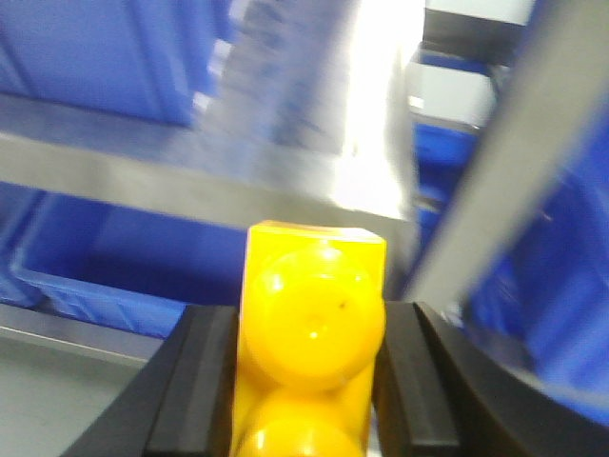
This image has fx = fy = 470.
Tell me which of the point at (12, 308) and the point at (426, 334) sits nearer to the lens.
The point at (426, 334) is in front.

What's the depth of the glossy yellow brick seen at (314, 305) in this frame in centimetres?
9.1cm.

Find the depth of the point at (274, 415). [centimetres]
About 9.4cm from the camera.

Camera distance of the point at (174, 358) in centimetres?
It's 9.2cm away.

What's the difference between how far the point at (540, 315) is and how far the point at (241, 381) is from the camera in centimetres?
The point at (540, 315) sits 35.1cm further back.

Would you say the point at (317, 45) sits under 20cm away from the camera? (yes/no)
no

